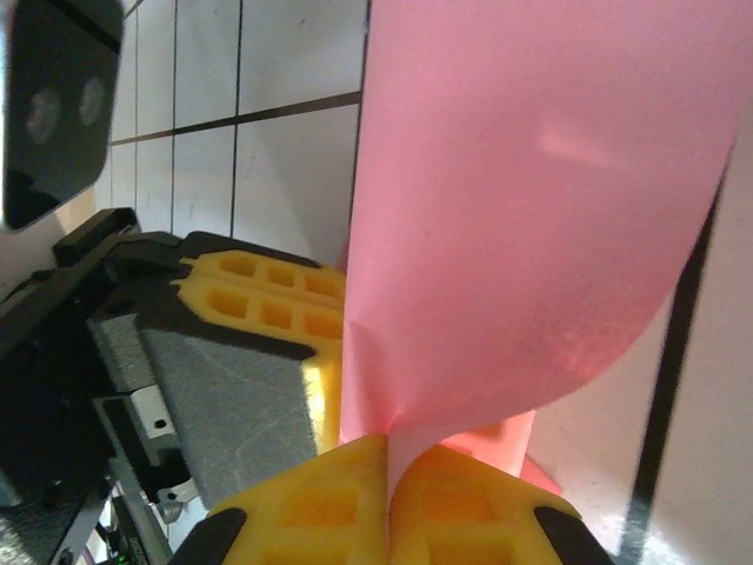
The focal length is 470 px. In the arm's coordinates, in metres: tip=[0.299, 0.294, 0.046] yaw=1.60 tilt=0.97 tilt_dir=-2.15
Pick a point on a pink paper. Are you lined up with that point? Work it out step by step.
Pink paper: pixel (547, 138)
Spot straight below the gripper: (467, 434)
Error right in the image ~ 0.017 m
Error up in the image ~ 0.068 m
Image right, in the arm's axes = (cos(yaw), sin(yaw)) = (cos(1.60), sin(1.60)) = (-0.029, 1.000)
Image up, in the arm's axes = (-sin(yaw), cos(yaw)) = (-1.000, -0.029)
Move = error right * image right + error up * image up = 0.017 * (-0.029, 1.000) + 0.068 * (-1.000, -0.029) = (-0.068, 0.015) m
Goal = tip + move = (0.299, 0.294) + (-0.068, 0.015) = (0.231, 0.309) m
Distance to move = sqrt((-0.068)**2 + 0.015**2) = 0.070 m
Lined up (within 0.02 m)? 0.070 >= 0.02, so no
